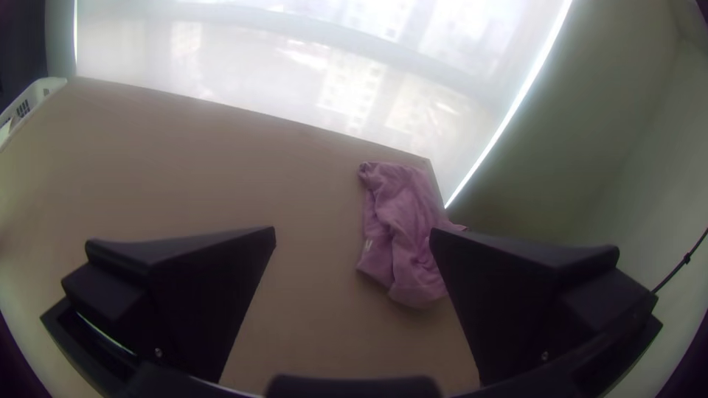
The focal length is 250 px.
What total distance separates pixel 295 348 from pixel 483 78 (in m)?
0.785

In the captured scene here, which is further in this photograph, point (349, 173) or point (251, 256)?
point (349, 173)

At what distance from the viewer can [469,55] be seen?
62.0cm

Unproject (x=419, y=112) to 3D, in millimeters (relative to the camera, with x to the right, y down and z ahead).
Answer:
(199, -174, 751)

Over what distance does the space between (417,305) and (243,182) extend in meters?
0.324

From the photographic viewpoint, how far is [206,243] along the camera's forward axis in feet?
0.198

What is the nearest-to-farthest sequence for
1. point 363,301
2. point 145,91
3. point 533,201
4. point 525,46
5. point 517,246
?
point 517,246
point 363,301
point 145,91
point 525,46
point 533,201

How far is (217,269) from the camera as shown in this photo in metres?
0.061

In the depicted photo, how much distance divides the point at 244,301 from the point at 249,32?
2.440 feet

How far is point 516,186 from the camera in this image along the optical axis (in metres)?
0.913

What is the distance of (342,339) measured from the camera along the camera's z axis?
253 mm

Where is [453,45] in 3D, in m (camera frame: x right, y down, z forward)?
(0.276, -0.344, 0.607)

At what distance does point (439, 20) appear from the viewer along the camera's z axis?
22.30 inches

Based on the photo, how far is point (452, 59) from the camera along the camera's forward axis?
0.634 metres

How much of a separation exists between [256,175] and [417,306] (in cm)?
32.2

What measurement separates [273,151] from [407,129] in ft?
1.535

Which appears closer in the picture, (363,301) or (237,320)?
(237,320)

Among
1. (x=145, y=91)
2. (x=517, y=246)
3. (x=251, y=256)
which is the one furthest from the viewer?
(x=145, y=91)

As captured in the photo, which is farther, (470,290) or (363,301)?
(363,301)

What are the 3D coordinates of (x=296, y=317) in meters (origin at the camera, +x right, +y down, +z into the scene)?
(-0.069, 0.177, 0.259)

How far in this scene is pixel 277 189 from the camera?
1.315 feet

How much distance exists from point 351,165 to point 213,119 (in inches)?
12.40

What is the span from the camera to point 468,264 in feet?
0.244
